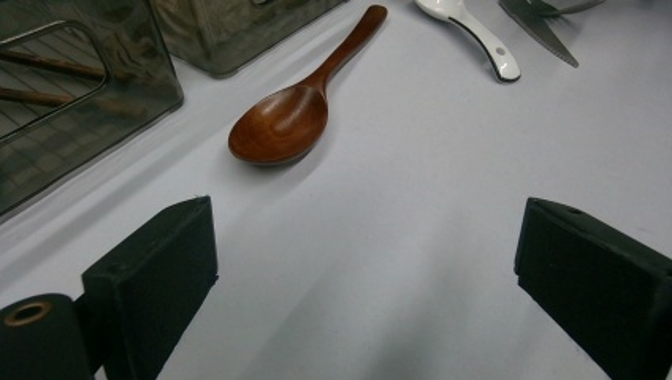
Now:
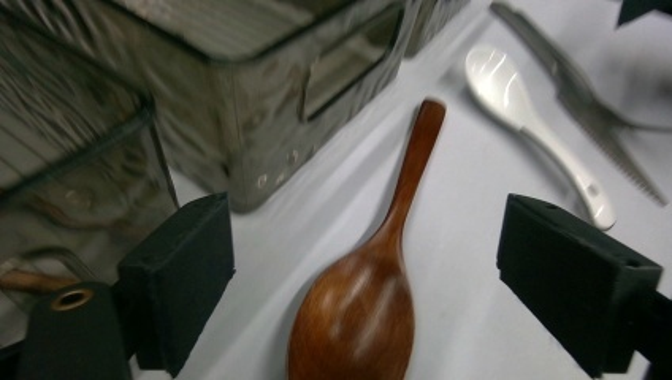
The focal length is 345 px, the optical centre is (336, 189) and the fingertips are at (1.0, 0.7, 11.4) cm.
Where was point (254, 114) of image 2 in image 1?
out of view
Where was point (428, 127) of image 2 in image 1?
[369, 22]
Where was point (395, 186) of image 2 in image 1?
[330, 54]
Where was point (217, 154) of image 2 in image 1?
[193, 23]
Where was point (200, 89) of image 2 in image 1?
out of view
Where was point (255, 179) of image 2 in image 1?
[224, 46]
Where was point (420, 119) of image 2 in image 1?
[364, 17]
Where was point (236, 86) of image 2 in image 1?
out of view
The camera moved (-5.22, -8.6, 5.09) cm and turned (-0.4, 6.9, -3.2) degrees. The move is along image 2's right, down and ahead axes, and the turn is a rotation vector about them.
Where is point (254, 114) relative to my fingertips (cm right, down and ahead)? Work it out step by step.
In image 1: out of view, so can't triangulate
Depth ≈ 11.3 cm
Right of the camera = (x - centre x) * depth / focal length = (254 - 336) * 11.3 / 345 = -2.7 cm
Down from the camera = (y - centre y) * depth / focal length = (114 - 189) * 11.3 / 345 = -2.5 cm
Offset = (right, down, depth) - fingertips = (-2.7, -2.5, 11.3) - (1.0, 0.7, 11.4) = (-3.7, -3.2, -0.1) cm
Would the fingertips close on that exact spot? no
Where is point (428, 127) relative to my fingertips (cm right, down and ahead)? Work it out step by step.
In image 1: (369, 22)
Lens distortion: small
With the camera's turn undone = (369, 22) rotated by (0.4, -6.9, 3.2) degrees = (337, 21)
Shift in y = 21 - 127 = -106 px
Pixels from centre = 21 - 189 = -168 px
Depth = (focal length * move down - pixels from centre * move ahead) / shift = (345 * (-8.6) - (-168) * 5.09) / (-106) = (-2967 - (-855.12)) / (-106) = -2111.88 / (-106) = 19.9 cm
Right of the camera = (x - centre x) * depth / focal length = (428 - 336) * 19.9 / 345 = 5.3 cm
Down from the camera = (y - centre y) * depth / focal length = (127 - 189) * 19.9 / 345 = -3.6 cm
Offset = (right, down, depth) - fingertips = (5.3, -3.6, 19.9) - (1.0, 0.7, 11.4) = (4.3, -4.3, 8.5) cm
Would the fingertips close on that exact spot? no
